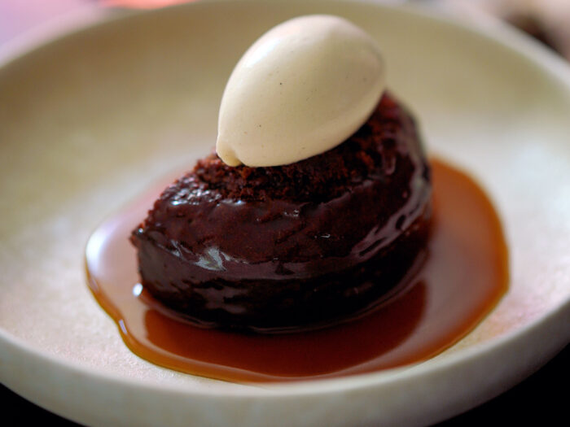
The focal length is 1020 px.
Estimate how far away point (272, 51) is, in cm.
27.8
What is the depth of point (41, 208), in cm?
32.8
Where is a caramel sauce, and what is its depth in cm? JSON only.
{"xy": [331, 349], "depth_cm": 27.3}
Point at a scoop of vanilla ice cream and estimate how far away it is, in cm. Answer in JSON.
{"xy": [299, 91], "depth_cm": 27.3}
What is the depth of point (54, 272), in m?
0.30
